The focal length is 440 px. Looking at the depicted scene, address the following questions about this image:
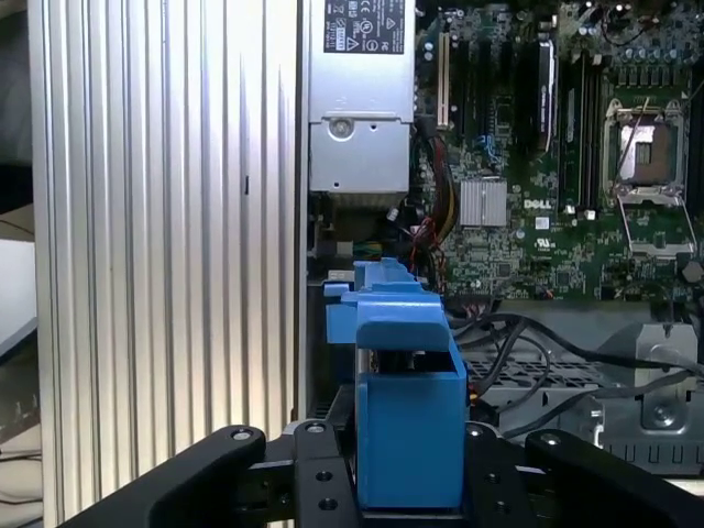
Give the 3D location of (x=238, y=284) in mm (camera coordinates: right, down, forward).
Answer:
(-114, 15, 441)

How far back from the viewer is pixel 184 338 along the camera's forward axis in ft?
1.446

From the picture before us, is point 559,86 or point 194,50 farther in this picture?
point 194,50

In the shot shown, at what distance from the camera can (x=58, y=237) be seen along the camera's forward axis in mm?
437

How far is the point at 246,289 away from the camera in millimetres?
442

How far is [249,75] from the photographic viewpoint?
1.426 ft

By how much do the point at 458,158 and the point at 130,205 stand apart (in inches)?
12.98

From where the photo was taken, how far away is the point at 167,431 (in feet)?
1.450

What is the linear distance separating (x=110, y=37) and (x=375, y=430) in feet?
1.619

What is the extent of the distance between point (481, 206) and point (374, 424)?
35.4 cm

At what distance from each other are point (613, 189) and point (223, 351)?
41.5 cm

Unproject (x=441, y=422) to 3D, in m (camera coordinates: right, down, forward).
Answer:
(0.020, 0.033, 0.094)

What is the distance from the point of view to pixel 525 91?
1.272 ft

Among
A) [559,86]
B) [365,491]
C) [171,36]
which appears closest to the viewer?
[365,491]

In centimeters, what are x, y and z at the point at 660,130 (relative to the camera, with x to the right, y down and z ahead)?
(29.9, -13.5, 41.6)

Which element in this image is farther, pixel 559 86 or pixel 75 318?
pixel 75 318

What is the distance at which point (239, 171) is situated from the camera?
0.438 meters

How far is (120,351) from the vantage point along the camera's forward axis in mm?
438

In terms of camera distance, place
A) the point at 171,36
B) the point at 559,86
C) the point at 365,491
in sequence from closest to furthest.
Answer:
the point at 365,491
the point at 559,86
the point at 171,36

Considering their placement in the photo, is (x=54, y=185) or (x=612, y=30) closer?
(x=612, y=30)

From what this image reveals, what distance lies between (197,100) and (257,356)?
26.5 cm

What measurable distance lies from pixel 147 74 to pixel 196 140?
0.268 feet

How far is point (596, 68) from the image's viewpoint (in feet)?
1.332
